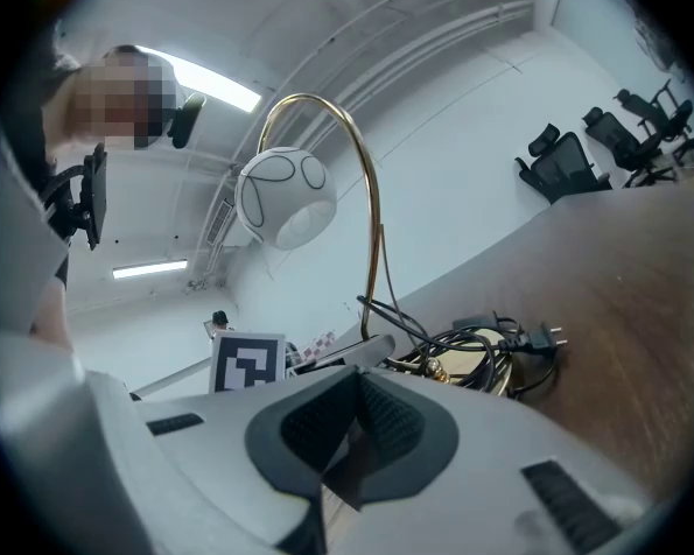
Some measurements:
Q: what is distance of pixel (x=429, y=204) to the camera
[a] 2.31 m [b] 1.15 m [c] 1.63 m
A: c
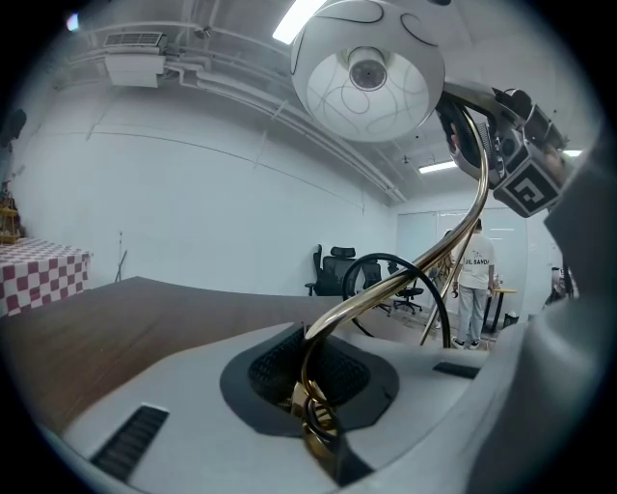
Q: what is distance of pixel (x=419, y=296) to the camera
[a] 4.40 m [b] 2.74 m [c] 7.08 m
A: b
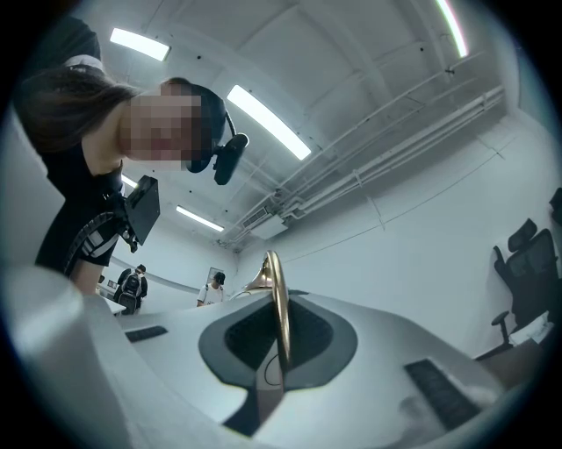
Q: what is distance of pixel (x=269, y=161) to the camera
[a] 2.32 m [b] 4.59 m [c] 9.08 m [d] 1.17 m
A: a
